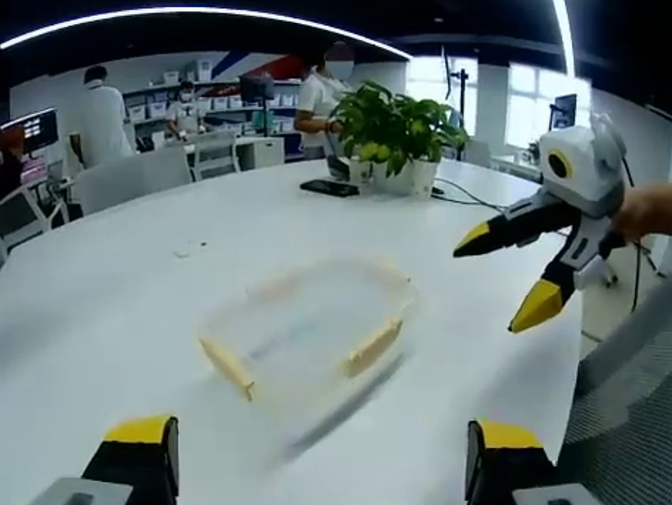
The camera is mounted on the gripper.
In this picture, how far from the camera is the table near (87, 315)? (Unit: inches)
12 inches

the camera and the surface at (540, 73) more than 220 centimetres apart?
Yep

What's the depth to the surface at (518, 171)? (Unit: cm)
274 centimetres

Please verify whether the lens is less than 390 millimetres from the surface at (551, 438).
Yep

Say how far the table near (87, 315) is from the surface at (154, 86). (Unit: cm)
594 centimetres

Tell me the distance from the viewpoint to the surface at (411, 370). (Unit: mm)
265 millimetres

